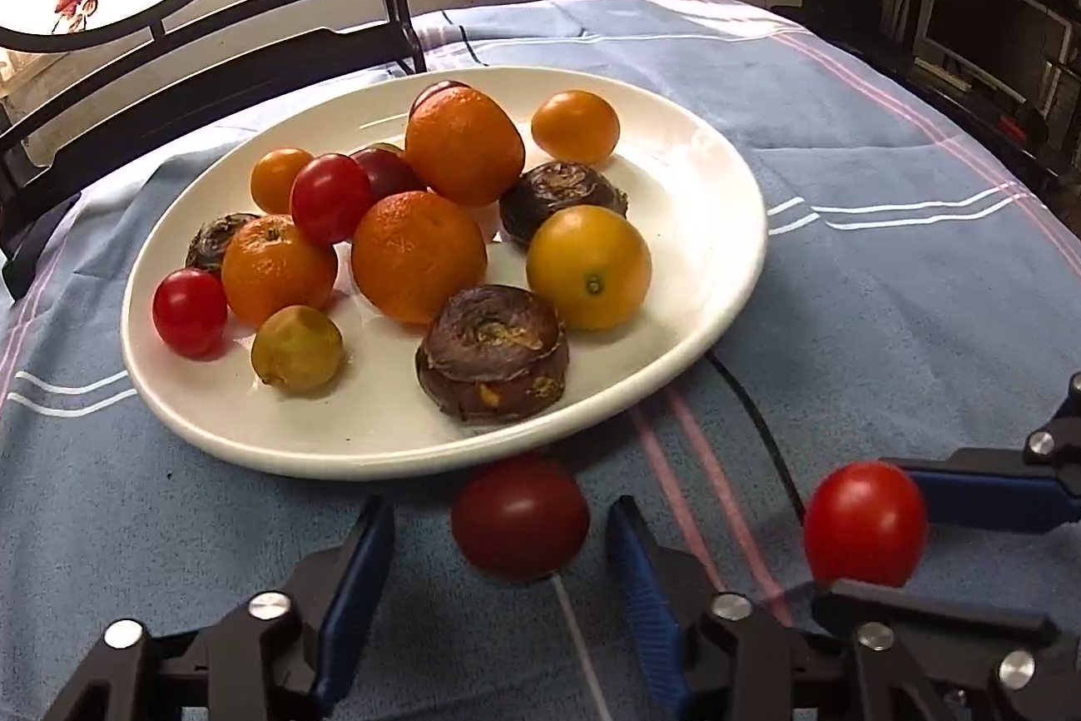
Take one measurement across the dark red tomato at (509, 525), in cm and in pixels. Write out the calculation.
Actual size ≈ 3.1 cm
Edge pixels: (459, 551), (581, 490)
Size in the image = √((581 − 459)² + (551 − 490)²) = 136 px
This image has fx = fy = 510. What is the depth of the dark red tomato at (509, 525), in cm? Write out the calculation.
Distance from the camera = focal length × actual size ÷ size in the image = 510 × 3.1 ÷ 136 = 11.6 cm
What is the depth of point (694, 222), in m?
0.177
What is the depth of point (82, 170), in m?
0.271
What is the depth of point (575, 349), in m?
0.153
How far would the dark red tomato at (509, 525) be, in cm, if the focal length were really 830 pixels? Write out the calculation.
Distance from the camera = focal length × actual size ÷ size in the image = 830 × 3.1 ÷ 136 = 18.9 cm
